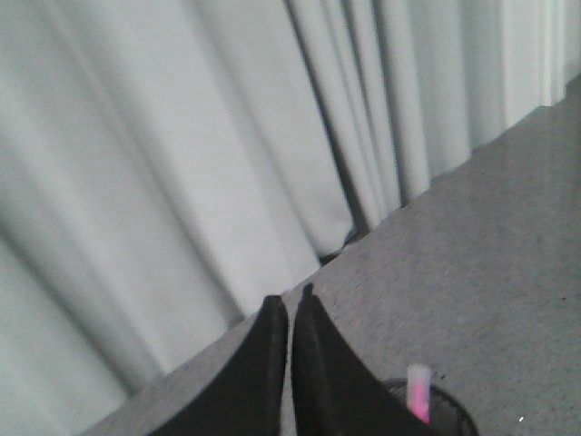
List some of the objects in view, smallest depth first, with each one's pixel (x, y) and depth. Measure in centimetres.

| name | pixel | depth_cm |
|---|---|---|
| black round container | [448, 417] | 30.3 |
| pink and white marker | [418, 375] | 31.1 |
| white curtain | [168, 168] | 46.0 |

